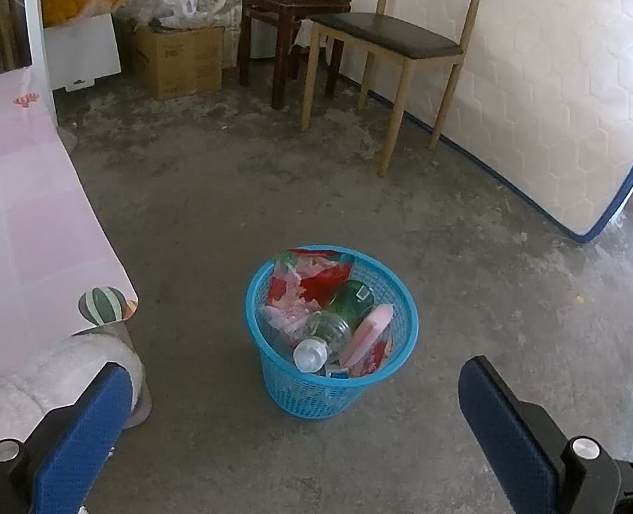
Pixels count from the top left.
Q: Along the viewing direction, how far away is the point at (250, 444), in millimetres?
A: 608mm.
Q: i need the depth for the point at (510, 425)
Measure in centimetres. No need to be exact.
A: 8cm.
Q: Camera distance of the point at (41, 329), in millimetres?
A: 191mm.
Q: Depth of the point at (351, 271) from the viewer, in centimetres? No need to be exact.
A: 66cm.
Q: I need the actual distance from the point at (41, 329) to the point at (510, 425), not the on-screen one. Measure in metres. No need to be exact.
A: 0.23m.
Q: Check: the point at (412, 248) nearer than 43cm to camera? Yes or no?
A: No.
